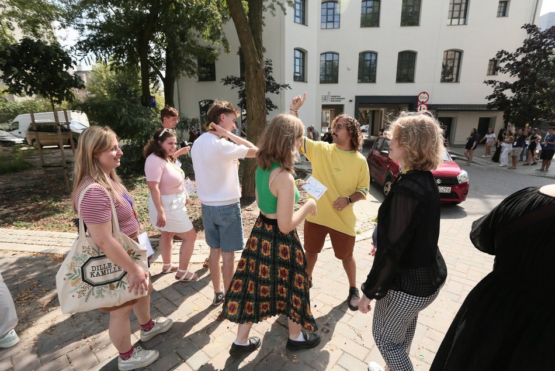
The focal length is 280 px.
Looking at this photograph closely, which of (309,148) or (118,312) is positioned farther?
(309,148)

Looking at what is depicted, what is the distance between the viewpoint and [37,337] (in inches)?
102

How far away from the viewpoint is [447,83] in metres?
19.5

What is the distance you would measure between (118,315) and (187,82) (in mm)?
20612

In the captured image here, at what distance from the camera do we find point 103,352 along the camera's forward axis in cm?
243

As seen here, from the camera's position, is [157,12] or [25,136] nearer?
[157,12]

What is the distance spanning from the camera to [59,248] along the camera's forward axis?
171 inches

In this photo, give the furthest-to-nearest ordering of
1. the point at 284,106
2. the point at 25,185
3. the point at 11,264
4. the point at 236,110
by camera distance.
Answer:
the point at 284,106 > the point at 25,185 > the point at 11,264 > the point at 236,110

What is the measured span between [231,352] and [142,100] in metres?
11.4

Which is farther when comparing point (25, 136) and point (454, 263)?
point (25, 136)

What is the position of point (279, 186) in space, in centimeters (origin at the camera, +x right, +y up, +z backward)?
(1, -1, -202)

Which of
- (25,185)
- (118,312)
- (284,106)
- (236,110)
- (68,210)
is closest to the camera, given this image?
(118,312)

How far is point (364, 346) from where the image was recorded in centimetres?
253

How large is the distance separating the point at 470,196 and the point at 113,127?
1087cm

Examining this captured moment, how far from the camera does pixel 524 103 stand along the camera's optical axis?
45.1ft

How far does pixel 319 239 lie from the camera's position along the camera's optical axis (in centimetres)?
303

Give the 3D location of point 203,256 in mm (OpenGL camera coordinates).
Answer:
(-1061, -1010, -4051)

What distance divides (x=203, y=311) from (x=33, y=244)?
11.4 feet

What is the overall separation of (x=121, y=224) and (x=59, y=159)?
45.3 ft

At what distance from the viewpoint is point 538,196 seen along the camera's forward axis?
120cm

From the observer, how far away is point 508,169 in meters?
12.8

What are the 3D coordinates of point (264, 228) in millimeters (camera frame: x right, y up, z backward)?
(-104, -339, -2229)

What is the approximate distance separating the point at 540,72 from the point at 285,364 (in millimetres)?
18157
